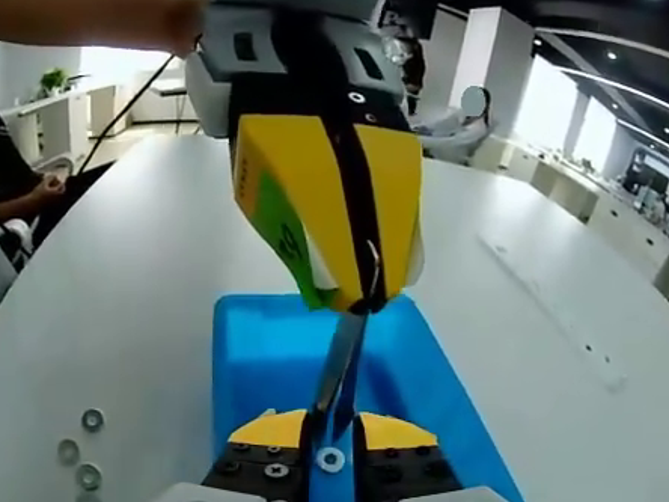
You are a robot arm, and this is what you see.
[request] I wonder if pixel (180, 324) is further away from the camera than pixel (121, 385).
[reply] yes
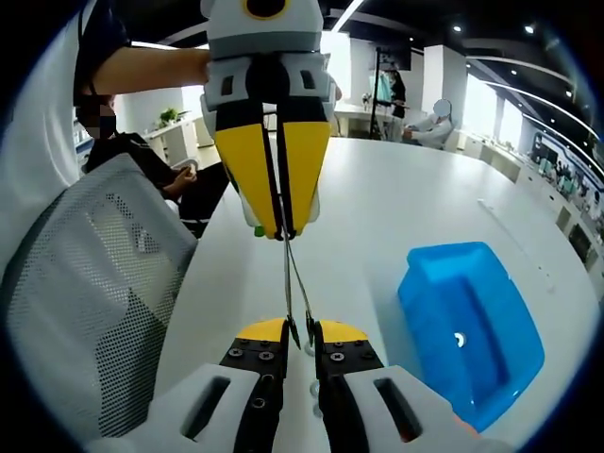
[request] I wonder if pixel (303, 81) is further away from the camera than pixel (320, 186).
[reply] no
